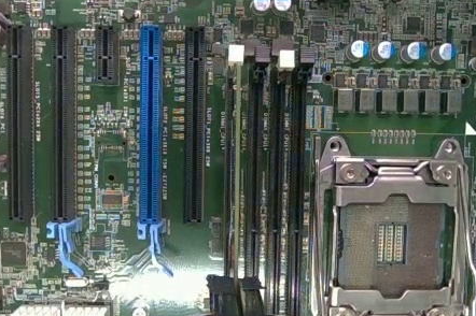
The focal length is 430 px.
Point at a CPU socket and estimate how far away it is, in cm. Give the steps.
Location: (392, 263)
Edges: (313, 237), (471, 243)
Size in pixels = √((471 - 313)² + (243 - 237)²) = 158 px
Physical size ≈ 7.6 cm
Distance = focal length × physical size / size in pixels = 430 × 7.6 / 158 = 20.7 cm
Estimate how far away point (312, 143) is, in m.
0.204
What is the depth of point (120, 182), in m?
0.204
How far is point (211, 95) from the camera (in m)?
0.202
